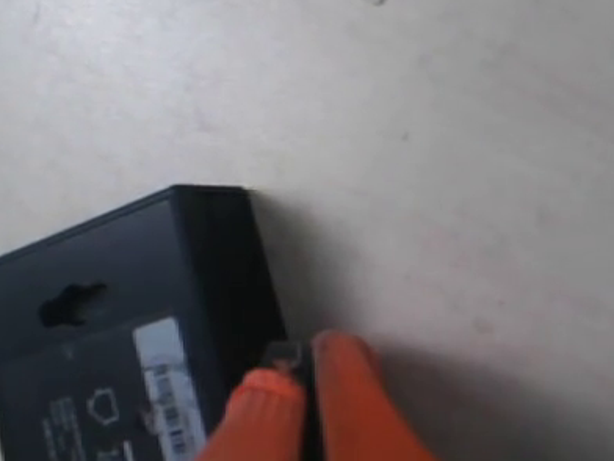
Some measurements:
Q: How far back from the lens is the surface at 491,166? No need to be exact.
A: The surface at 491,166 sits about 5 inches away.
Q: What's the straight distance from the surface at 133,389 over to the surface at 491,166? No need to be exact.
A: 3 inches or so.
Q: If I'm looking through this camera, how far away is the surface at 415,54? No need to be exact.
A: Approximately 5 inches.
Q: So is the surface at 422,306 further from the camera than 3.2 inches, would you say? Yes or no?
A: yes
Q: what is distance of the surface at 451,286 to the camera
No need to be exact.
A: The surface at 451,286 sits about 5 inches away.
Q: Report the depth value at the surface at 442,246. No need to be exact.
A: It's roughly 5 inches from the lens.
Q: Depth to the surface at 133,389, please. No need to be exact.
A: Looks like 5 inches.
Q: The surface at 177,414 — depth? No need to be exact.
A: About 5 inches.
